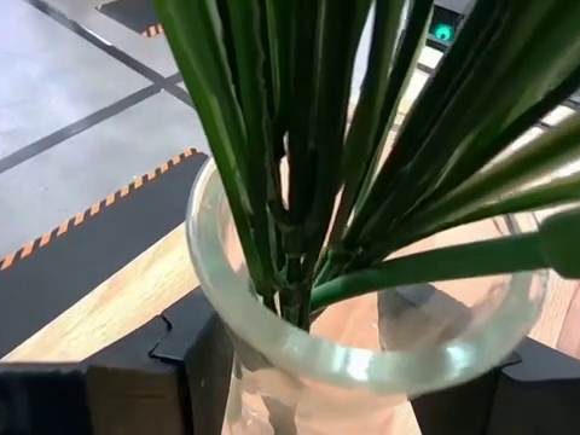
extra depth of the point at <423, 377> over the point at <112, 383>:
0.024 meters.
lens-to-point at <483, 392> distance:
0.062 meters.
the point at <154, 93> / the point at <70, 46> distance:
0.643 meters.
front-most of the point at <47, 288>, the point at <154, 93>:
The point at <47, 288>.
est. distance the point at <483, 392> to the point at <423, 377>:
0.009 meters.
